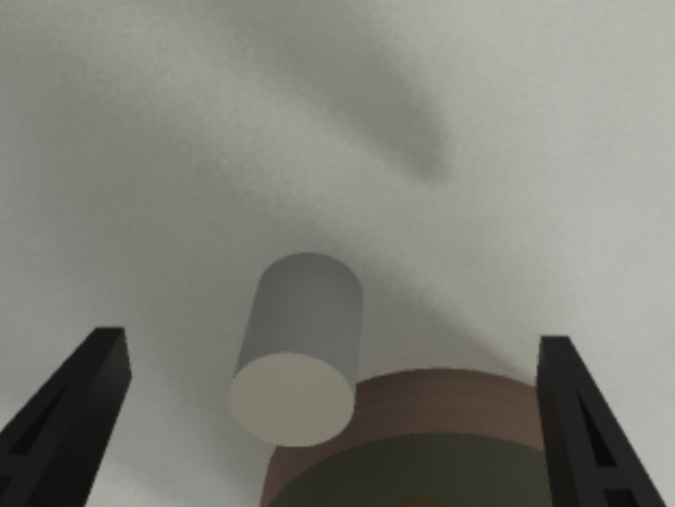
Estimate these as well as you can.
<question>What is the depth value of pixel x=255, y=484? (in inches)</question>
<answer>7.1 in</answer>
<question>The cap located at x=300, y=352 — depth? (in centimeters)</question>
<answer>12.7 cm</answer>
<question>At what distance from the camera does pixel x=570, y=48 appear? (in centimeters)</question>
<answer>12.2 cm</answer>
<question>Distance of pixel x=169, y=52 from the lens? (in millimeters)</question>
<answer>128 mm</answer>
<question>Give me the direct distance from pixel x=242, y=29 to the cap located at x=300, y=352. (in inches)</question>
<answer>1.8 in</answer>
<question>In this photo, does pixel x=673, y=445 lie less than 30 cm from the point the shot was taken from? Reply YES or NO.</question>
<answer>YES</answer>
